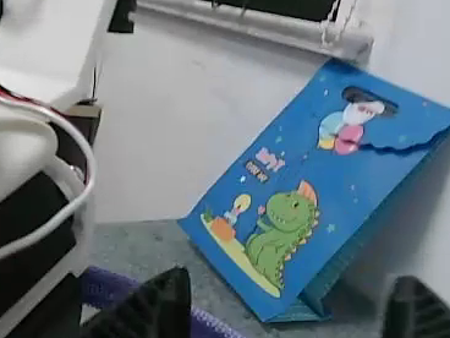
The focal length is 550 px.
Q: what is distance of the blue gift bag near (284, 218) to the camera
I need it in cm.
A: 53.8
